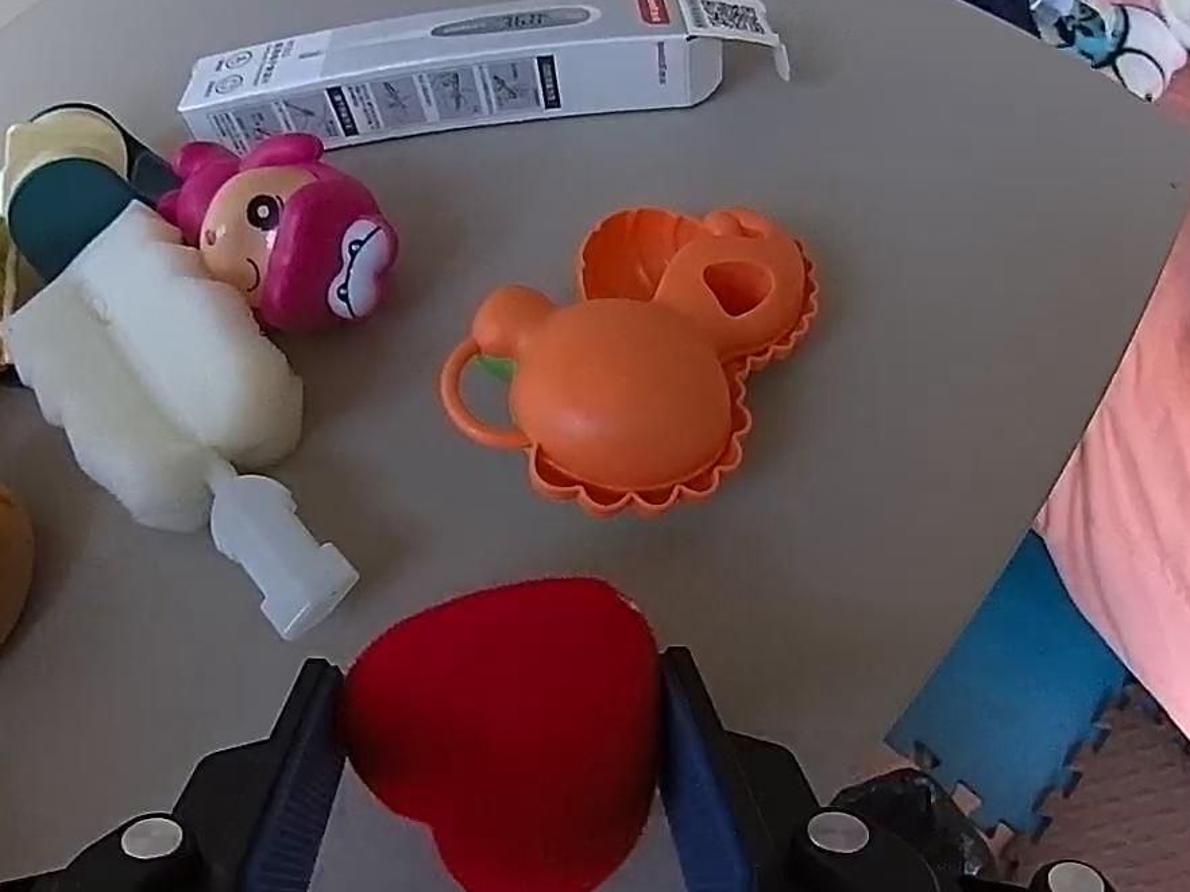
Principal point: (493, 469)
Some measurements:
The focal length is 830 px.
Tell me the x, y and z of the red heart as seen from the camera, in centimeters, with x right, y down, z forward. Answer: [0.1, 3.2, 10.4]
